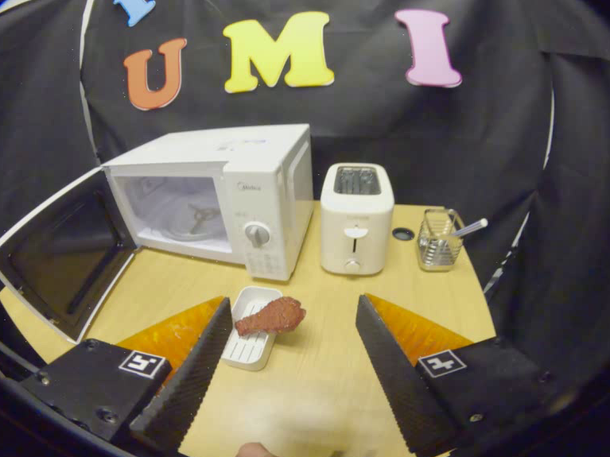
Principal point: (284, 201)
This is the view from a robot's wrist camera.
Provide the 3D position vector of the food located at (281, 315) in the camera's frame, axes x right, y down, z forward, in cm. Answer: [-0.6, 16.1, 28.5]
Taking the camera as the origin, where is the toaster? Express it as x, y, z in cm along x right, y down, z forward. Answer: [12.5, 1.6, 38.3]
